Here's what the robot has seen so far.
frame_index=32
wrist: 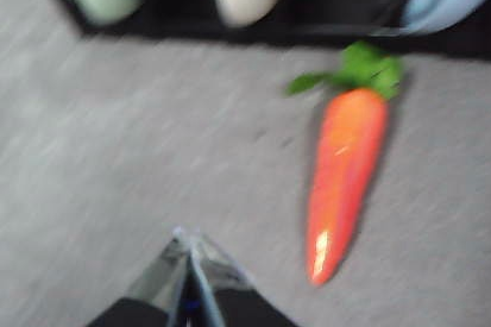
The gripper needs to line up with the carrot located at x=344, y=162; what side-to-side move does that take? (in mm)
104 to the right
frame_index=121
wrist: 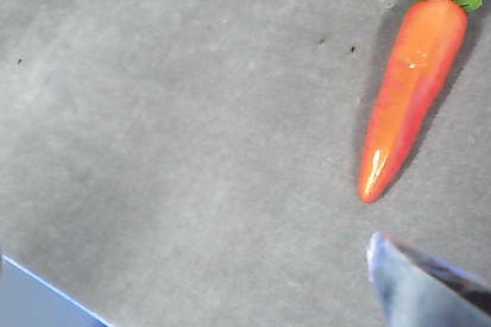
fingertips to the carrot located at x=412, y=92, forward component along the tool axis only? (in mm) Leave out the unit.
212
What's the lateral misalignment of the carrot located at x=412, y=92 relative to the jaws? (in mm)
141 to the right
